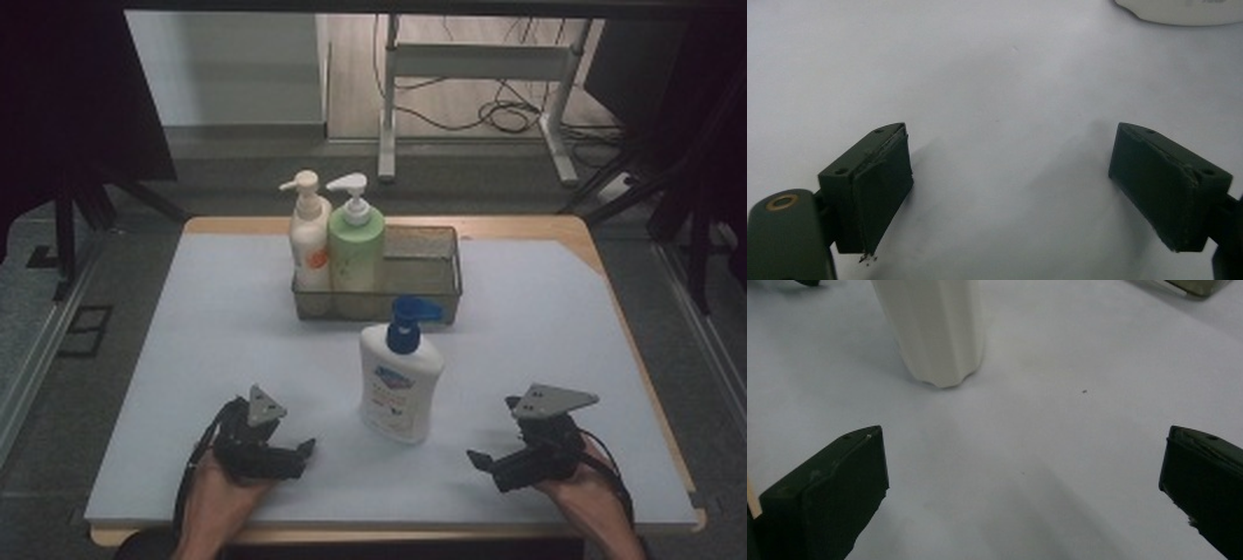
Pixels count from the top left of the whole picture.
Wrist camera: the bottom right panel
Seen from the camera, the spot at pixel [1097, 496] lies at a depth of 13.6 cm.
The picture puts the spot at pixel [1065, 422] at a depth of 15.8 cm.
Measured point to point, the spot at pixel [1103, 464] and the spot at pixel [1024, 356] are 8.6 cm apart.
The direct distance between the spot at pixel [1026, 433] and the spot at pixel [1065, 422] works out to 2.4 cm.
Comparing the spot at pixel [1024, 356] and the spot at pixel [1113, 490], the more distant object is the spot at pixel [1024, 356].
